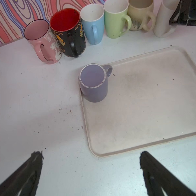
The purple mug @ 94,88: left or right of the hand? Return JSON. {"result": "right"}
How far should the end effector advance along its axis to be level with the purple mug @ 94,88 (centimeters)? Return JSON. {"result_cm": 20.1}
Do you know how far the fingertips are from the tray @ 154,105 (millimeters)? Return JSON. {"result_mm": 307}
